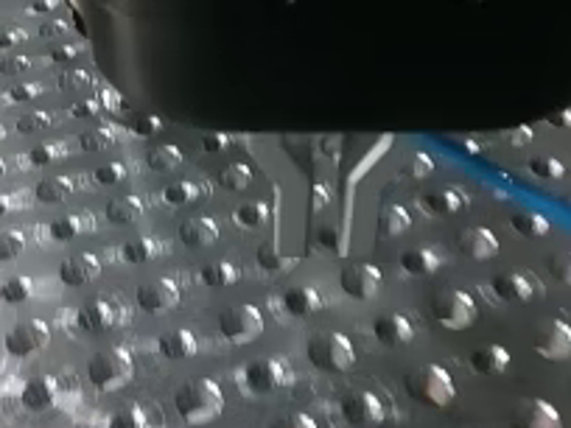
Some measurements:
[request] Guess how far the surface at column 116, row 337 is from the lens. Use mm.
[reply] Roughly 179 mm.
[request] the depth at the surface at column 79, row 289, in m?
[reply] Maybe 0.188 m.
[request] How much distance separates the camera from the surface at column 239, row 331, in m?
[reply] I'd say 0.179 m.
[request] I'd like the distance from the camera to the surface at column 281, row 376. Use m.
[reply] Maybe 0.171 m.
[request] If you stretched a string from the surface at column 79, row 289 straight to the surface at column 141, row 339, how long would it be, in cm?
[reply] Just about 2.1 cm.
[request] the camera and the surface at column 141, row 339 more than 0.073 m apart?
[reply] Yes
